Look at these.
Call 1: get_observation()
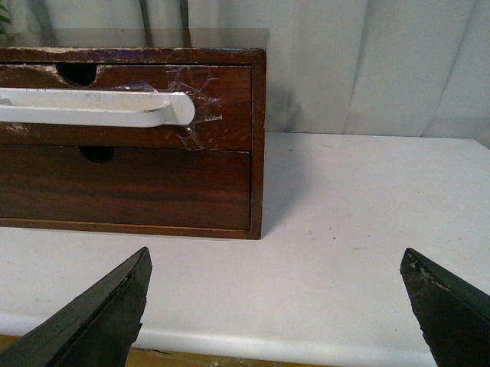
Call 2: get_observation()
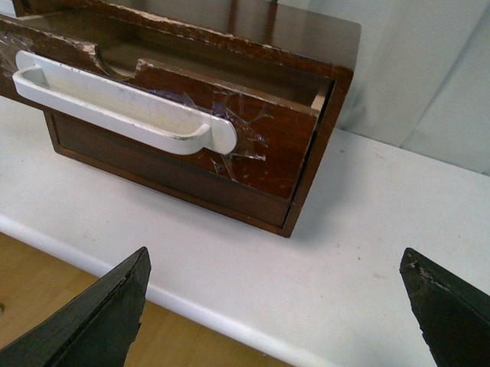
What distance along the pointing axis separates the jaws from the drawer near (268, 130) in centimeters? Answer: The remaining forward travel before the fingers are even with the drawer near (268, 130) is 13.6 cm.
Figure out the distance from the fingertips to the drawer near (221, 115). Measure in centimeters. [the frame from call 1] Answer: From the end effector fingertips to the drawer near (221, 115) it is 20.7 cm.
